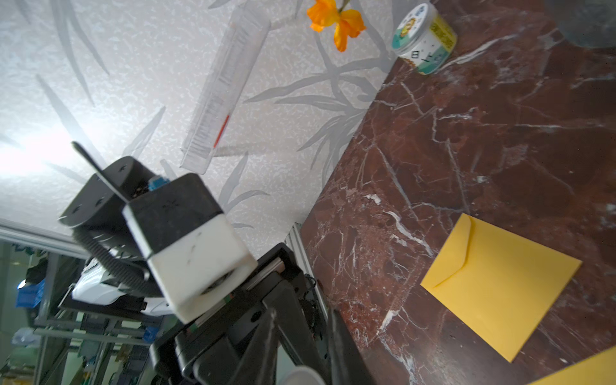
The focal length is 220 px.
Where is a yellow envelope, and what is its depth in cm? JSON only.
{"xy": [497, 277], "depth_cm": 24.0}
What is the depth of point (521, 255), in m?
0.230
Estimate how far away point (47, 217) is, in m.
0.597
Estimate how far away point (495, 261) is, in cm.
24.7
